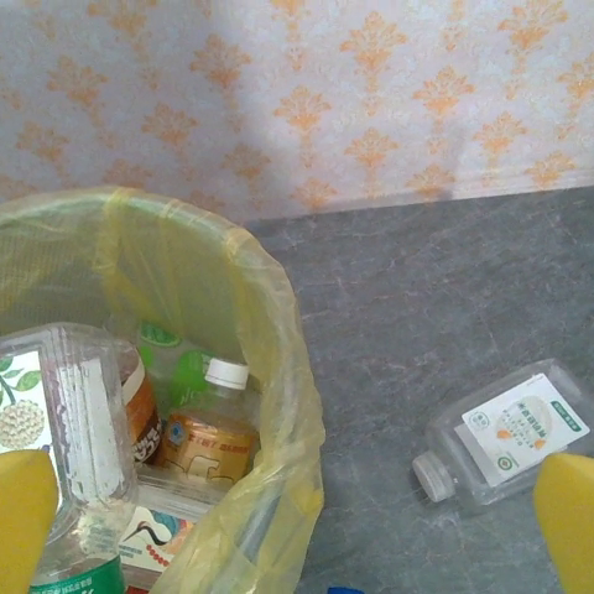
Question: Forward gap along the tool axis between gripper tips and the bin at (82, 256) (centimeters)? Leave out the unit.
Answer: 22.9

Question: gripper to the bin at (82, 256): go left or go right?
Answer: left

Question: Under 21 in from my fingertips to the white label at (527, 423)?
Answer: Yep.

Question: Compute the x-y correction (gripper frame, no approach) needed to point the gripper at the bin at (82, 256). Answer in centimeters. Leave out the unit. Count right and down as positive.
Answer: [-14.1, 4.6]

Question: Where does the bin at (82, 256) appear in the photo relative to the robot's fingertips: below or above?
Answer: Above.

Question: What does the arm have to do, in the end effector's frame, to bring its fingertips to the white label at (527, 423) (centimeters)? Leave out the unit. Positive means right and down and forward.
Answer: [19.9, 20.8, 25.2]

